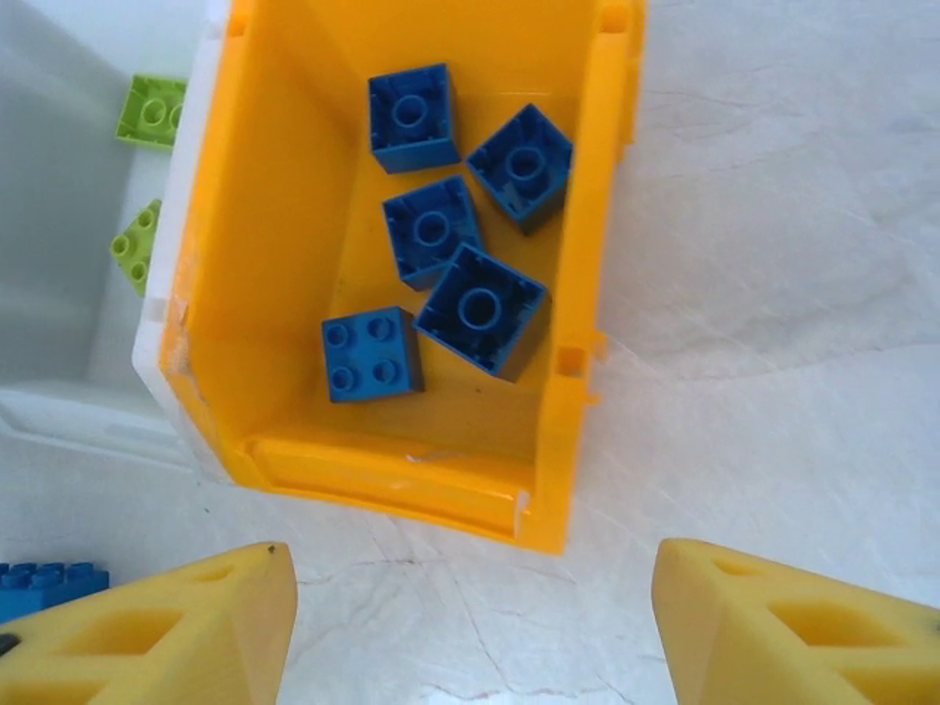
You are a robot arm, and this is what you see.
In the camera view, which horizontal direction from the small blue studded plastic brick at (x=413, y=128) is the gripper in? right
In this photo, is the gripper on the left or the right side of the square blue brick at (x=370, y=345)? right
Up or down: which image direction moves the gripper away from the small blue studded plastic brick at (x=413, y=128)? down
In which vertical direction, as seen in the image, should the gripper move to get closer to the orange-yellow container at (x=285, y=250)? up
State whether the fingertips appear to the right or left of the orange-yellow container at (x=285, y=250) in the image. right
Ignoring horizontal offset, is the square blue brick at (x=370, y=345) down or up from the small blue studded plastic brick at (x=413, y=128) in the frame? down
